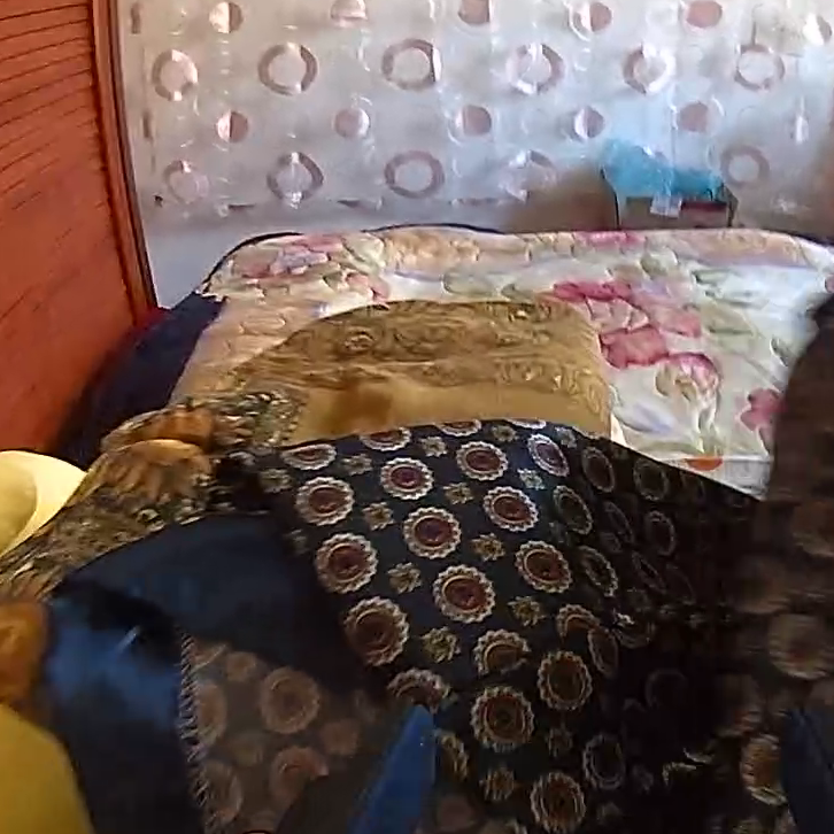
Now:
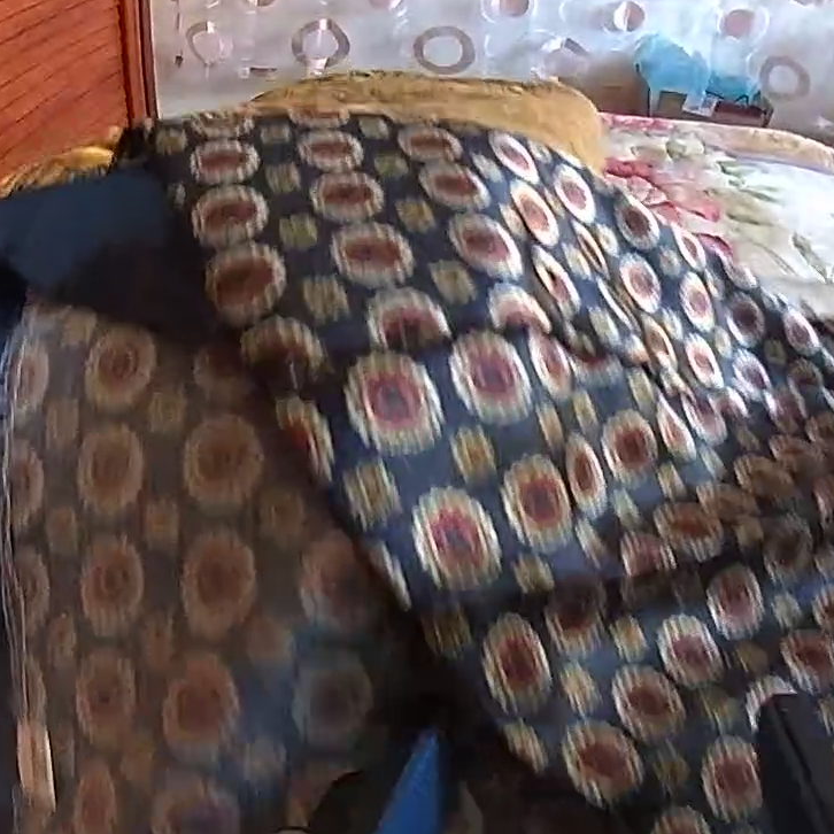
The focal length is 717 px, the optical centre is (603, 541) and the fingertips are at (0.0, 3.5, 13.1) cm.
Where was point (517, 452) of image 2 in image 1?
[587, 732]
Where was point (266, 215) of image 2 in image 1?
[375, 559]
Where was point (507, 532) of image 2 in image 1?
[588, 788]
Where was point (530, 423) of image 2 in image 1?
[593, 704]
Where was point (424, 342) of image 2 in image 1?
[515, 665]
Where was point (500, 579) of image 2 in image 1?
[587, 819]
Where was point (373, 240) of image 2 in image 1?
[460, 578]
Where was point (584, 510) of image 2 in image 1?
[635, 755]
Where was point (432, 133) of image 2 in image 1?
[482, 448]
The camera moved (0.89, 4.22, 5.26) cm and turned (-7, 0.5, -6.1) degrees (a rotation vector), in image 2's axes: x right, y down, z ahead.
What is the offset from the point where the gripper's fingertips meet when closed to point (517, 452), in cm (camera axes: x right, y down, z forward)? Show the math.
Same point in image 1: (587, 732)
Lens distortion: small
Corrected for the turn = (587, 732) rotated by (7, -0.5, 6.1) degrees = (566, 638)
Disparity in y = 638 - 452 = 186 px
Pixels from centre = 638 - 541 = 97 px
Depth = (focal length * move down - pixels from centre * move ahead) / disparity = (717 * 4.22 - 97 * 5.26) / 186 = (3025.74 - 510.22) / 186 = 2515.52 / 186 = 13.5 cm
Right of the camera = (x - centre x) * depth / focal length = (517 - 603) * 13.5 / 717 = -1.6 cm
Down from the camera = (y - centre y) * depth / focal length = (452 - 541) * 13.5 / 717 = -1.7 cm
Offset = (right, down, depth) - fingertips = (-1.6, -1.7, 13.5) - (0.0, 3.5, 13.1) = (-1.6, -5.2, 0.4) cm
Between the fingers? no
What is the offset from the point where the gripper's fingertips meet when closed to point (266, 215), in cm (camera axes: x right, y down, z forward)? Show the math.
Same point in image 1: (375, 559)
Lens distortion: too large to triangulate
Depth ~ 11.3 cm
Right of the camera ~ -6.3 cm
Down from the camera ~ -6.1 cm
Offset = (right, down, depth) - fingertips = (-6.3, -6.1, 11.3) - (0.0, 3.5, 13.1) = (-6.3, -9.6, -1.8) cm
Between the fingers? no
